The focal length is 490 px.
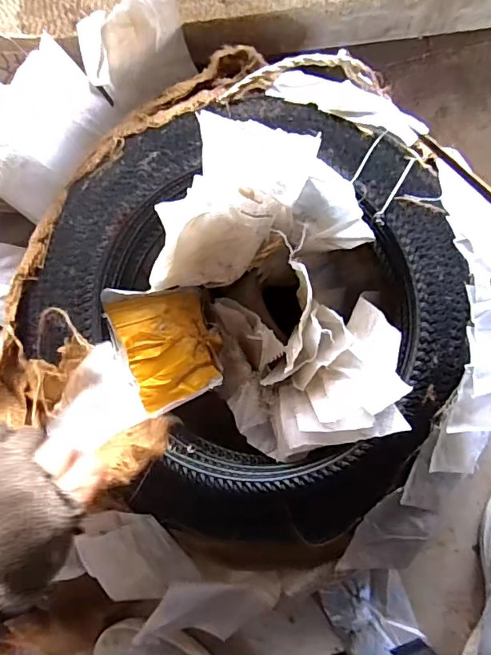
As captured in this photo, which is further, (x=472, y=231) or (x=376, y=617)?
(x=376, y=617)

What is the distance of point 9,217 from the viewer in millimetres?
627

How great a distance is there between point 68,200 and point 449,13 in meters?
0.463

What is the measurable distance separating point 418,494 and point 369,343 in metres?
0.158

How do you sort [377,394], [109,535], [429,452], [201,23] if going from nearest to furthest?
1. [377,394]
2. [429,452]
3. [109,535]
4. [201,23]

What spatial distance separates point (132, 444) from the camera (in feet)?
1.199

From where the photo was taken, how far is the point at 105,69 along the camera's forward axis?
50.7 centimetres

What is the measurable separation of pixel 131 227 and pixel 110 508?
267mm

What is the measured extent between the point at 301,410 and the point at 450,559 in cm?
30.5

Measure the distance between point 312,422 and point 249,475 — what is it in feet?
0.230

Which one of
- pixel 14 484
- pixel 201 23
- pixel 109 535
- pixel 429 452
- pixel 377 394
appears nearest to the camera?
pixel 14 484

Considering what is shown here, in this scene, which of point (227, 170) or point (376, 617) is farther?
point (376, 617)

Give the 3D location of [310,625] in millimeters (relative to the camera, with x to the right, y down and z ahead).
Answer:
(76, 346, 568)

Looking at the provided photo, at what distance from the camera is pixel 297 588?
1.609ft

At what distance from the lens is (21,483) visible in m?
0.276

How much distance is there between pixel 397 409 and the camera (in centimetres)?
38.7

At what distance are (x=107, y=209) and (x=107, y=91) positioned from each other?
18.8 cm

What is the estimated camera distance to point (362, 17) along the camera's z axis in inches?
21.07

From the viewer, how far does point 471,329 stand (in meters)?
0.429

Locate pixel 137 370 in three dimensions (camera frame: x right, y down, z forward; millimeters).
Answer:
(-94, 37, 424)

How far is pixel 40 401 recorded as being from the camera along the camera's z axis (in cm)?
44.8

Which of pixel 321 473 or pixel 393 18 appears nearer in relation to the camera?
pixel 321 473

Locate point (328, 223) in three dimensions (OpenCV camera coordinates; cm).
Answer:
(7.1, -8.9, 41.7)
